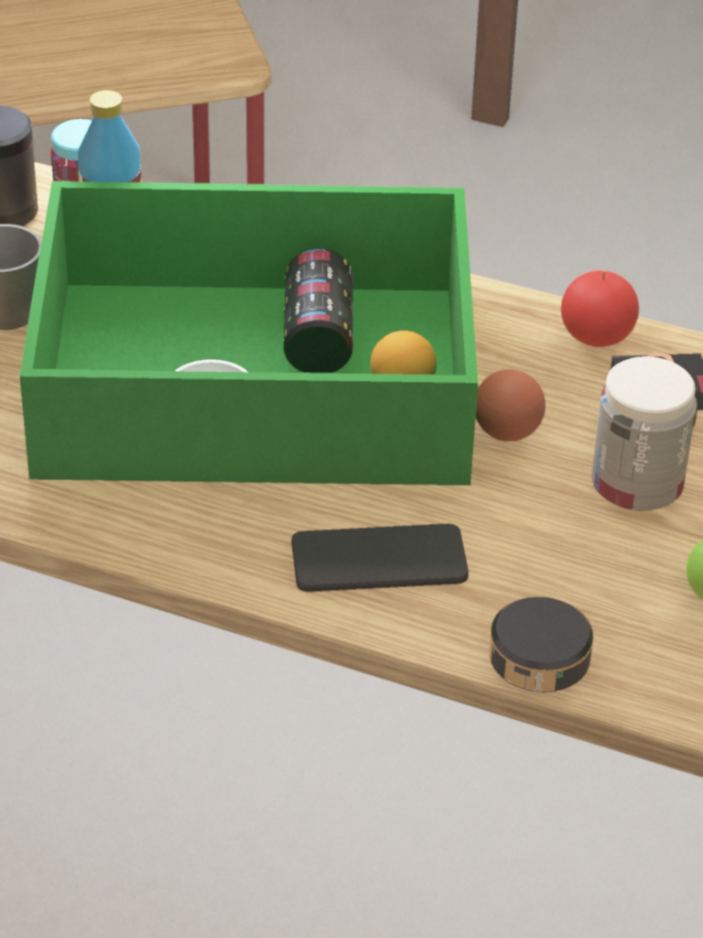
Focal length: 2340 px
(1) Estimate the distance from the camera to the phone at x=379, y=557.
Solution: Roughly 2.04 meters from the viewpoint.
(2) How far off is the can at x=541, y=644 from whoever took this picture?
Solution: Close to 1.92 meters.
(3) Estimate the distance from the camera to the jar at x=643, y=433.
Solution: The jar at x=643, y=433 sits about 2.03 meters away.
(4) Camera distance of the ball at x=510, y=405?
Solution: Around 2.12 meters.
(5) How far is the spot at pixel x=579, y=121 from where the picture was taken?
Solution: The camera is 4.26 meters from the spot at pixel x=579, y=121.
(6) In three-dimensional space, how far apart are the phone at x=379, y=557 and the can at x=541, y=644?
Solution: The distance is about 0.19 meters.
